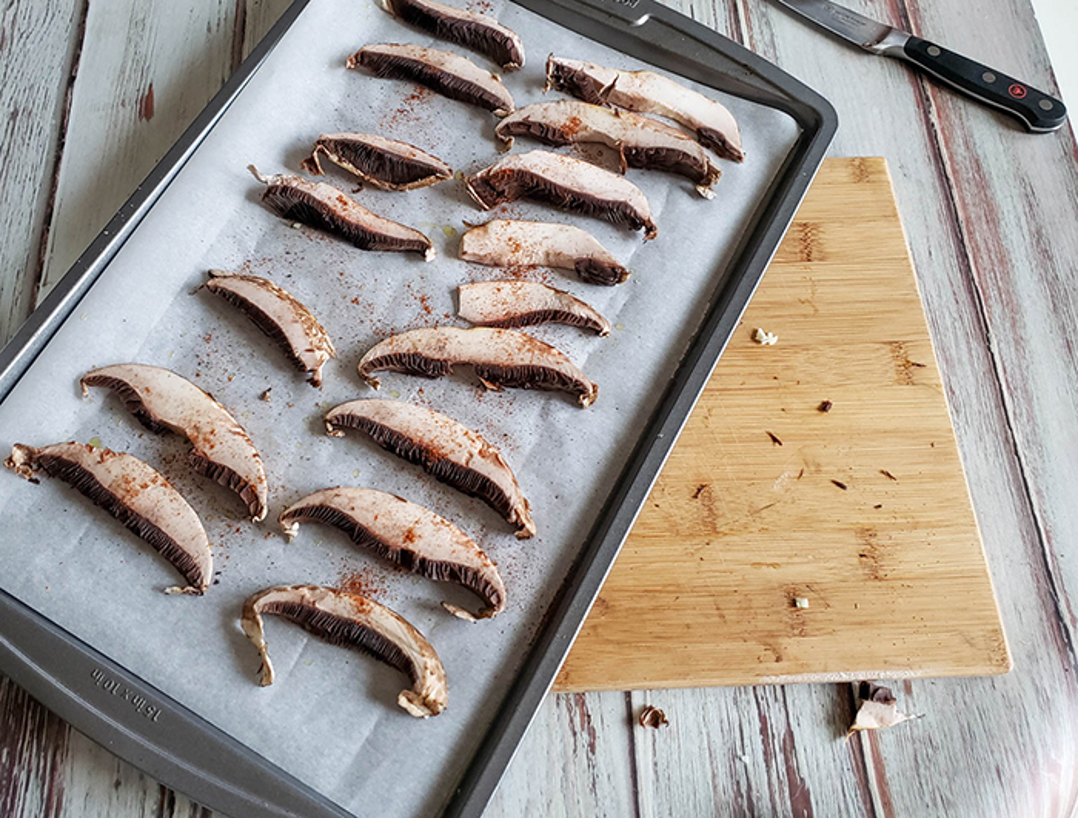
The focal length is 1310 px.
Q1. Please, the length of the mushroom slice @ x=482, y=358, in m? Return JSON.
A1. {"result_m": 0.112}

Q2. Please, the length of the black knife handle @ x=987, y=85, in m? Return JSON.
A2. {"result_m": 0.110}

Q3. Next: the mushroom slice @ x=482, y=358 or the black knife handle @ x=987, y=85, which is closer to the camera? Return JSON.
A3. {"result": "mushroom slice"}

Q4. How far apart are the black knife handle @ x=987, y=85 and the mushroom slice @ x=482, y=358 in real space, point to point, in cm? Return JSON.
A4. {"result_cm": 39.1}

